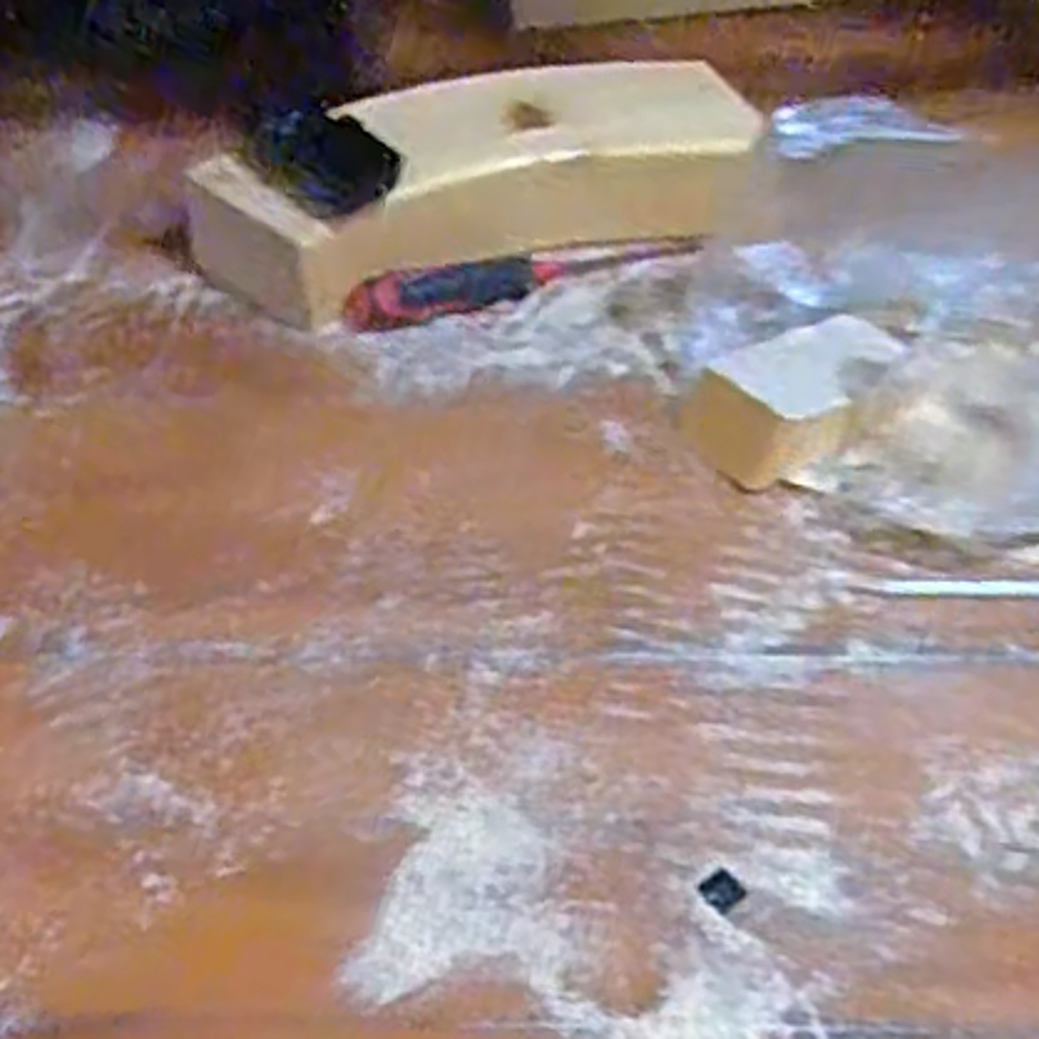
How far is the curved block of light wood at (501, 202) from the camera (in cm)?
86.3
